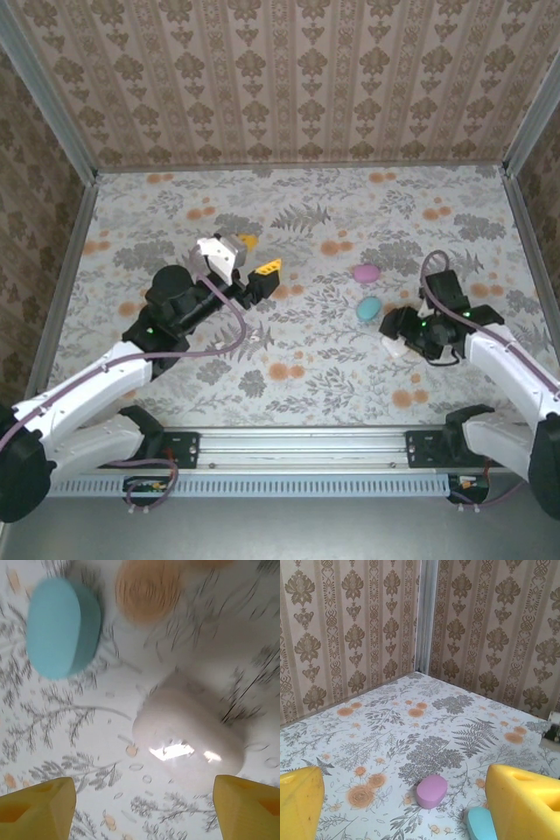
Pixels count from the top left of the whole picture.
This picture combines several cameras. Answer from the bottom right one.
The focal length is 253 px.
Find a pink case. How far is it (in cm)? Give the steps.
Pixel: (432, 791)
Opposite edges: (419, 805), (442, 777)
Size in pixels = sqrt((442 - 419)**2 + (805 - 777)**2) = 36 px
Actual size ~ 6.0 cm
Distance = focal length * actual size / size in pixels = 253 * 6.0 / 36 = 42.2 cm
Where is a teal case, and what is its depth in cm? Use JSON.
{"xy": [480, 824], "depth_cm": 35.5}
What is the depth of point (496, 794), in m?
0.084
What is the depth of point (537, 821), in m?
0.060
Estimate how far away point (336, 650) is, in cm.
67.1
